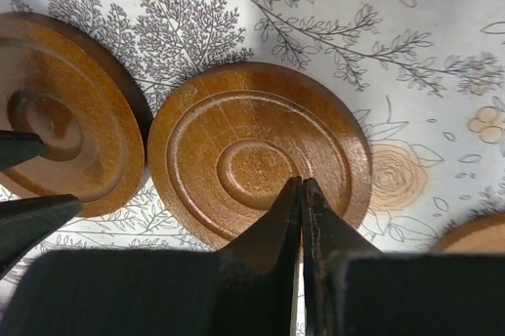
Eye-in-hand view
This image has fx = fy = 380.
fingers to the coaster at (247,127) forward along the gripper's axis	3 centimeters
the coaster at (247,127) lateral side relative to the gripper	Left
